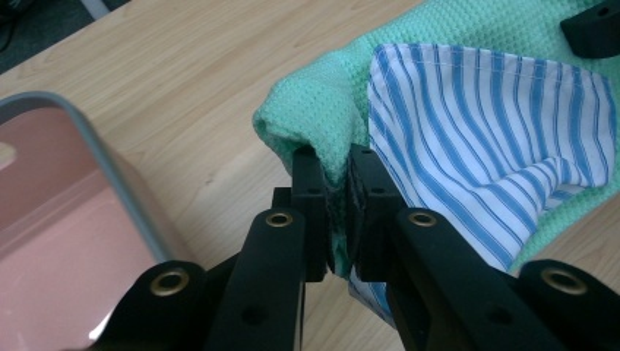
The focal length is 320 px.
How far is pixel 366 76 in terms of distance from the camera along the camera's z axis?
11.4 cm

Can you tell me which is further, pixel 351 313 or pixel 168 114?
pixel 168 114

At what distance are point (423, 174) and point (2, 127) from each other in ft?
0.844

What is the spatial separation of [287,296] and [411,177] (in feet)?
0.231

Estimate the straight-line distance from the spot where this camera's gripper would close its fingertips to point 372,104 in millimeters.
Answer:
29

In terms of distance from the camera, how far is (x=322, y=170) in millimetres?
93

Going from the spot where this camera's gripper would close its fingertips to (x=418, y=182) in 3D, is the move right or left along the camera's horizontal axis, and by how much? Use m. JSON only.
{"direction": "right", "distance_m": 0.027}

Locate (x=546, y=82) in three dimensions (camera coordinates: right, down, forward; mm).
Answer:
(88, -35, 118)

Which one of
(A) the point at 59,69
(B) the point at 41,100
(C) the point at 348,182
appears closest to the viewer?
(C) the point at 348,182

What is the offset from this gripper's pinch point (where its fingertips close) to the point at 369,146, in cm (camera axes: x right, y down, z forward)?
(1.1, -1.2, 0.1)

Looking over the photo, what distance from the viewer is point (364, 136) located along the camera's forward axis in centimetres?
11.2

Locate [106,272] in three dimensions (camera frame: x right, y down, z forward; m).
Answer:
(-0.155, 0.074, 0.239)

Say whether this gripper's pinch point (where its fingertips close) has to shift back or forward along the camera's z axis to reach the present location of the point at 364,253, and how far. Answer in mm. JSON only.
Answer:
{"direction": "back", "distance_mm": 31}

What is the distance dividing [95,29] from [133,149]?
6.59 inches

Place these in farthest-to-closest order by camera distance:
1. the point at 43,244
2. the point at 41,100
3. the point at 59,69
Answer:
the point at 59,69 > the point at 43,244 > the point at 41,100

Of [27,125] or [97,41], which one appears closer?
[27,125]

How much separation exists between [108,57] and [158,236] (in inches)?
10.25

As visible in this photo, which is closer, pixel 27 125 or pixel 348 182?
pixel 348 182

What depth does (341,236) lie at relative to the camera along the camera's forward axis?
0.324 ft

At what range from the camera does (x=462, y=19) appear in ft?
0.405

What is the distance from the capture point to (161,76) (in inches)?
12.38

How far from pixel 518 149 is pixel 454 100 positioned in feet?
0.098

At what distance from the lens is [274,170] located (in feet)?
0.875

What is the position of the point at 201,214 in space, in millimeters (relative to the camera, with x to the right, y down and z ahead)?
(-88, 31, 256)

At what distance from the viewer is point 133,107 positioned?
0.302m

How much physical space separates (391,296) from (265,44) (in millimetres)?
300

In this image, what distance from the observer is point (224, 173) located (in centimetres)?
26.9
